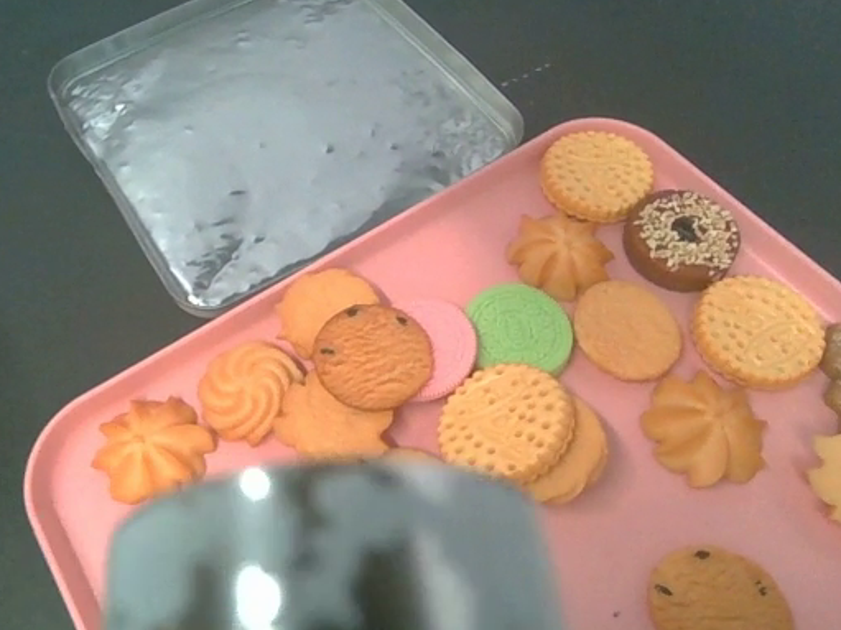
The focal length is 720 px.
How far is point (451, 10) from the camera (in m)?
0.39
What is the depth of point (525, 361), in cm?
27.1
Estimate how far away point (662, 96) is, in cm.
35.1
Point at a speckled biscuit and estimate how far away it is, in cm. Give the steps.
Pixel: (718, 607)
Edge pixels: (650, 614), (790, 614)
Size in the image = 790 - 650 = 140 px
Real size ≈ 4.4 cm
Depth = focal length × real size / size in the image = 720 × 4.4 / 140 = 22.6 cm
